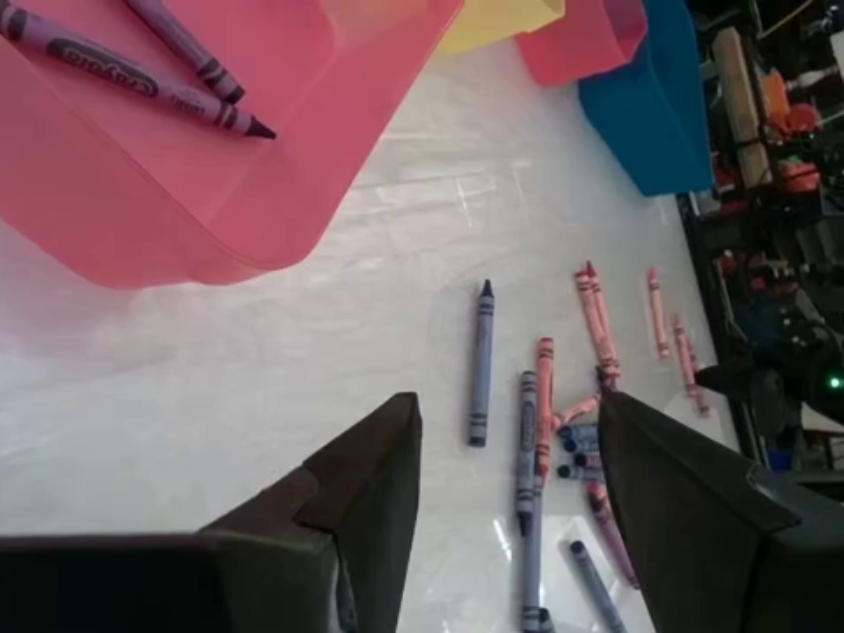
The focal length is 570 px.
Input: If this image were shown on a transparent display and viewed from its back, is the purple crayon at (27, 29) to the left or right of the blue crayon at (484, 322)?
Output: right
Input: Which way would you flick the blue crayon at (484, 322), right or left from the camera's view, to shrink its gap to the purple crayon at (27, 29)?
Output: left
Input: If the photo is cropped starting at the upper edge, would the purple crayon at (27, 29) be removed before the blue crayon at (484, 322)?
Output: yes
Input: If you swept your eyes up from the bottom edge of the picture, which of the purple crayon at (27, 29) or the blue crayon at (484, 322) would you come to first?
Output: the blue crayon
